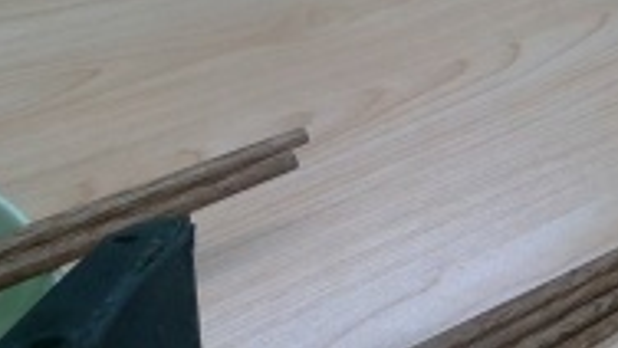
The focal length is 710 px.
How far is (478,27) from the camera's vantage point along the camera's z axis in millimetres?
354

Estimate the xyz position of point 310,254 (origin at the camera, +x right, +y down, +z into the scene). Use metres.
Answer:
(0.001, 0.029, 0.252)

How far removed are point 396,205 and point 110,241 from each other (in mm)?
189

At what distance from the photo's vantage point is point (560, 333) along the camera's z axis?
22.8 centimetres

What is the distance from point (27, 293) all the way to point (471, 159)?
18.0 cm

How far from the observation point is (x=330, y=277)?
0.245m

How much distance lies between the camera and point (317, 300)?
0.783 ft

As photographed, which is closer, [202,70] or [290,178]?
[290,178]

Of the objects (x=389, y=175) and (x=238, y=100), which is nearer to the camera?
(x=389, y=175)

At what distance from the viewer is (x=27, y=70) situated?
308 mm

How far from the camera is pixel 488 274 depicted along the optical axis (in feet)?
0.822

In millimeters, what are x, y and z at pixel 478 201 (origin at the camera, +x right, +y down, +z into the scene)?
(66, 11, 274)

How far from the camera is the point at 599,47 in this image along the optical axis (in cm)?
35.0

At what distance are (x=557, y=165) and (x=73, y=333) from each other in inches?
10.08

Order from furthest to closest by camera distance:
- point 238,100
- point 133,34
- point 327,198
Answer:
point 133,34 → point 238,100 → point 327,198

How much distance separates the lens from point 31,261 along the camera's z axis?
0.504ft

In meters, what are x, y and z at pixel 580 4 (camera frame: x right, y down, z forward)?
(0.145, -0.090, 0.375)

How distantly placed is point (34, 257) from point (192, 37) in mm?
194

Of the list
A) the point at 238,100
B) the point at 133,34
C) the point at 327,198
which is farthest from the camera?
the point at 133,34

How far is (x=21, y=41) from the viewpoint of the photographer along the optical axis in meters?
0.321

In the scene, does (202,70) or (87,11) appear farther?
(87,11)

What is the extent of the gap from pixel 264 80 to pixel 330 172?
6.0 centimetres
